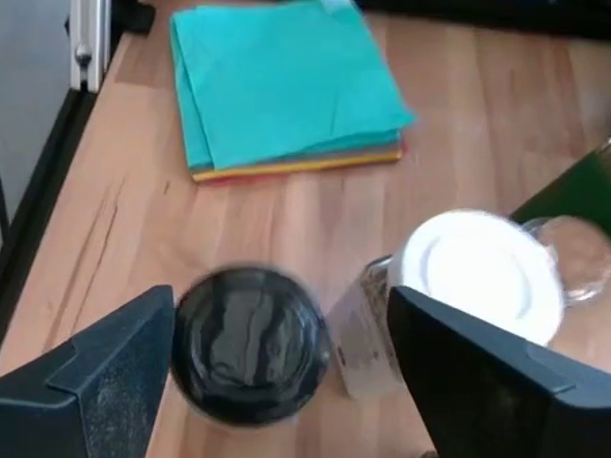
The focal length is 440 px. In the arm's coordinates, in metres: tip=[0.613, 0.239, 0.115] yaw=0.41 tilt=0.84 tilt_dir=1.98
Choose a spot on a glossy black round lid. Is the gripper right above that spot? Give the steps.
Glossy black round lid: at (275, 374)
Where the gripper would land: (262, 377)
Offset right in the image: about -0.002 m
Offset up in the image: about -0.017 m
Image right, in the arm's axes = (cos(yaw), sin(yaw)) = (cos(0.41), sin(0.41)) = (0.917, 0.399)
Image up, in the arm's axes = (-sin(yaw), cos(yaw)) = (-0.399, 0.917)
Move = offset right * image right + offset up * image up = -0.002 * (0.917, 0.399) + (-0.017) * (-0.399, 0.917) = (0.005, -0.016) m
New position = tip + move = (0.613, 0.239) + (0.005, -0.016) = (0.618, 0.223) m
Length of the move = sqrt(0.005^2 + (-0.016)^2) = 0.017 m
Lined up (within 0.02 m)? 0.017 < 0.02, so yes
